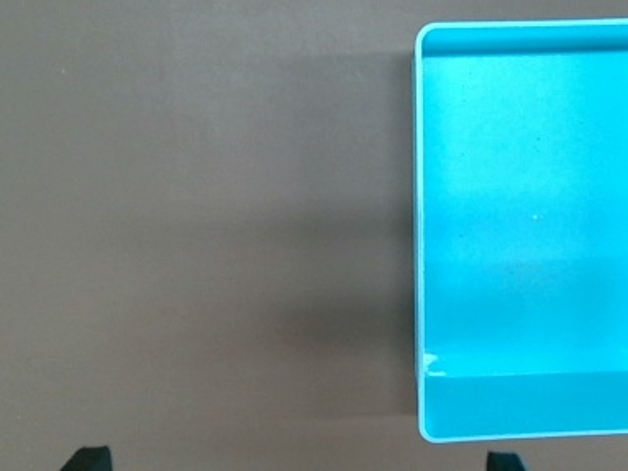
> Estimate the left/right move needed to align the gripper with the box at (566, 407). Tell me briefly.
About 20.1 cm right, I think.
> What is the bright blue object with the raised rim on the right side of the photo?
It is a shallow plastic tray or bin.
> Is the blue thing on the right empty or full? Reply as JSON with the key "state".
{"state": "empty"}
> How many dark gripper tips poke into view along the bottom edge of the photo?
Two dark gripper tips are visible.
> Tell me how much farther the gripper must advance to line up with the box at (566, 407). Tell me briefly.
35.9 cm in the pointing direction.
